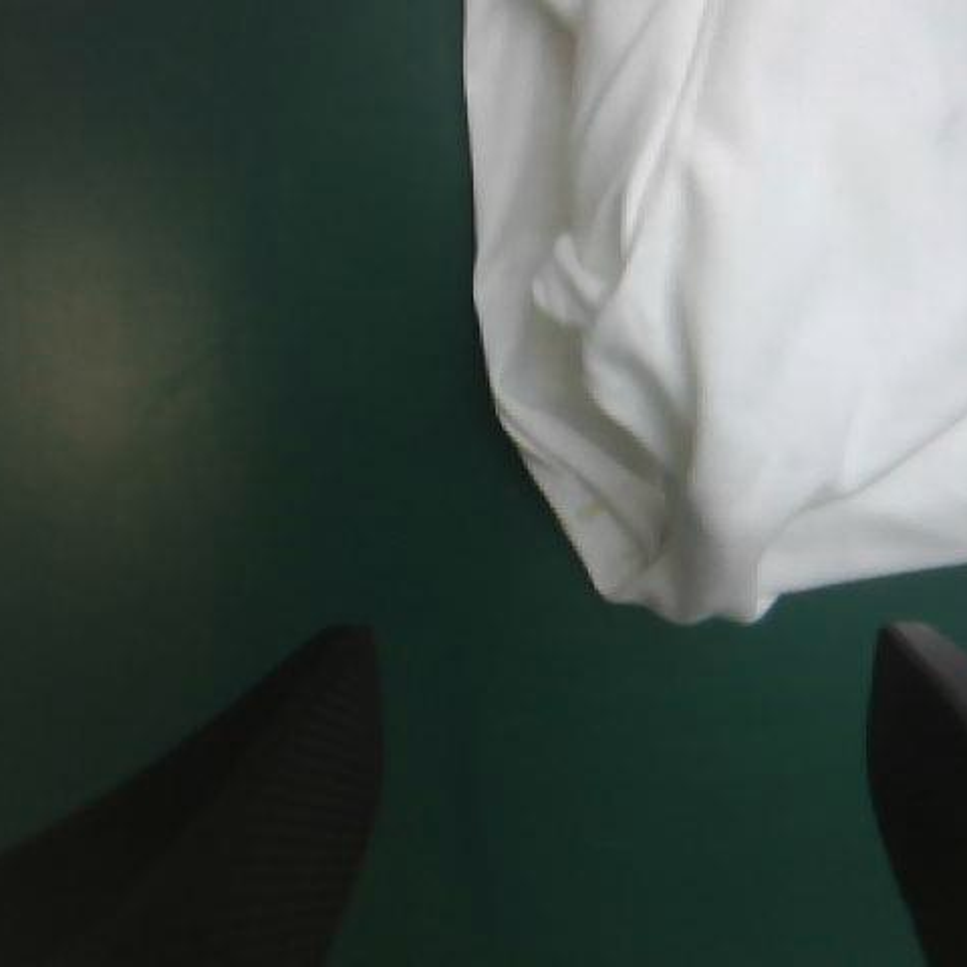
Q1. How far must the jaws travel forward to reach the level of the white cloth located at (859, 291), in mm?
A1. The remaining forward travel before the fingers are even with the white cloth is 78 millimeters.

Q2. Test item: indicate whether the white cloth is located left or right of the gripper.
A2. With respect to the fingers, the white cloth is located on the right.

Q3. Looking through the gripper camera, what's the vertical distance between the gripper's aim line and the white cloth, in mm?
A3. The gripper's vertical error to the white cloth, expressed in its own frame, is 32 millimeters up.

